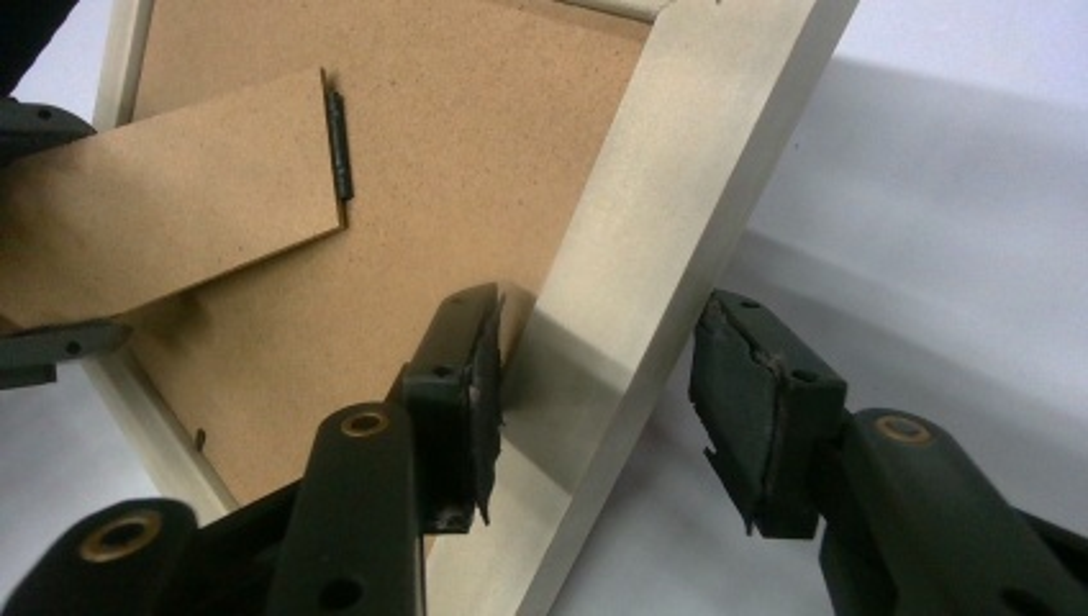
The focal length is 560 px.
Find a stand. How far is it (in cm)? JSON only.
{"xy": [165, 204], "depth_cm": 15.9}
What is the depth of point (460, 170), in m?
0.124
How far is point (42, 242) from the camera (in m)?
0.159
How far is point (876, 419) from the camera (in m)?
0.067
